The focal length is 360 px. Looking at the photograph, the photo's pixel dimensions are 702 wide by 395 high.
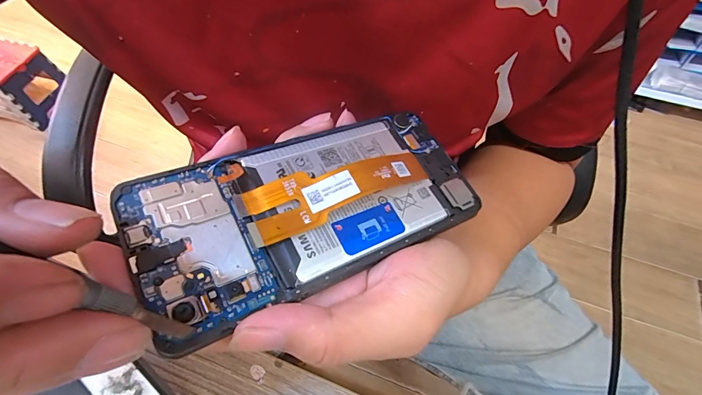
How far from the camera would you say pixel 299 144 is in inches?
7.17

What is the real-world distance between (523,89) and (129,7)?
0.799 feet

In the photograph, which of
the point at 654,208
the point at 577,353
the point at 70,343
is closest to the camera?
the point at 70,343

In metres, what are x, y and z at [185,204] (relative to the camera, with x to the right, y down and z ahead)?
(-0.069, 0.003, 0.150)

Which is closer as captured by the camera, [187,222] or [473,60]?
[187,222]

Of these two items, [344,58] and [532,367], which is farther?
[532,367]

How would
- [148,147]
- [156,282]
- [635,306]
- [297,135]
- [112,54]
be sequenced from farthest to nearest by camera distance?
1. [148,147]
2. [635,306]
3. [112,54]
4. [297,135]
5. [156,282]

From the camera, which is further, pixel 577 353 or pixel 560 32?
pixel 577 353

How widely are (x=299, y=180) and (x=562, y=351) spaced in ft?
1.27

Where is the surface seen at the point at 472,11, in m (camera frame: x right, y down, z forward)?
(0.068, -0.104, 0.200)

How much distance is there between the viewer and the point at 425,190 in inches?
7.43

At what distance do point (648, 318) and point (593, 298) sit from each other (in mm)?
127

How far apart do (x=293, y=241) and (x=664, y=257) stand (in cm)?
126.9

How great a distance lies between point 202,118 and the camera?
0.28 m

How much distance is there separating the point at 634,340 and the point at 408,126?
1143mm

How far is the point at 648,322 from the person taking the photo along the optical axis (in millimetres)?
945

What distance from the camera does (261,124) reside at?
0.26 m

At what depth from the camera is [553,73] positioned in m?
0.23

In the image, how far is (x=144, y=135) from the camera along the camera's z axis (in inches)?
49.29

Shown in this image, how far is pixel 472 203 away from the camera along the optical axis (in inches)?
7.57

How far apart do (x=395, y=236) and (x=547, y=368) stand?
0.34m

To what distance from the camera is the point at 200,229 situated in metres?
0.15

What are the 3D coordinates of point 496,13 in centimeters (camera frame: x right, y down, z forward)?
(8.1, -10.2, 19.9)
